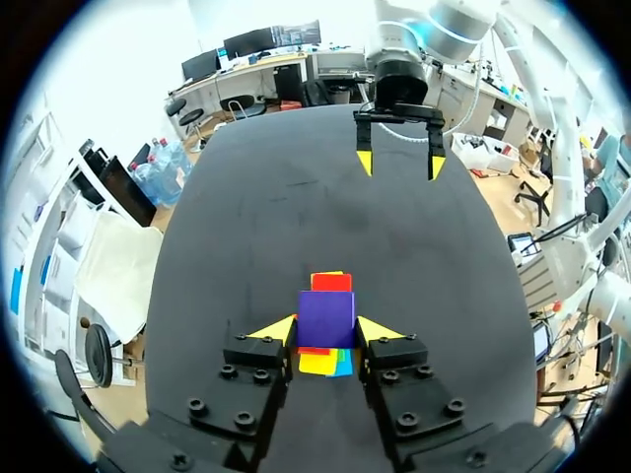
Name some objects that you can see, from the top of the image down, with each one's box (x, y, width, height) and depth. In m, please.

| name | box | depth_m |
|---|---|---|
| white desk | [165, 53, 143, 86] | 2.114 |
| black office chair | [220, 95, 46, 25] | 1.303 |
| black office chair | [166, 99, 41, 54] | 1.483 |
| clear plastic water bottle | [148, 150, 35, 56] | 1.372 |
| yellow block | [357, 151, 16, 25] | 0.265 |
| yellow block | [431, 156, 15, 24] | 0.243 |
| red block | [312, 274, 40, 18] | 0.159 |
| yellow block | [357, 316, 48, 27] | 0.090 |
| yellow block | [299, 349, 39, 26] | 0.151 |

